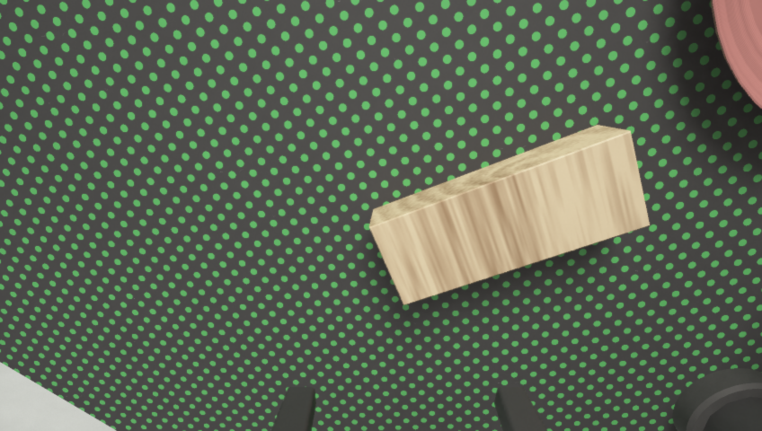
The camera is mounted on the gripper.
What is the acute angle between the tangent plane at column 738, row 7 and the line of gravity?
about 65 degrees
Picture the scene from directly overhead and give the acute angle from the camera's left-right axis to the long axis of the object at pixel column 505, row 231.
about 22 degrees
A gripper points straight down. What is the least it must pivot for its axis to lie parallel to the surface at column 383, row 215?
about 0 degrees
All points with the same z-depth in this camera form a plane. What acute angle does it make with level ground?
about 19 degrees
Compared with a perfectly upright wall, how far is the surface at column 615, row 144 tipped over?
about 89 degrees
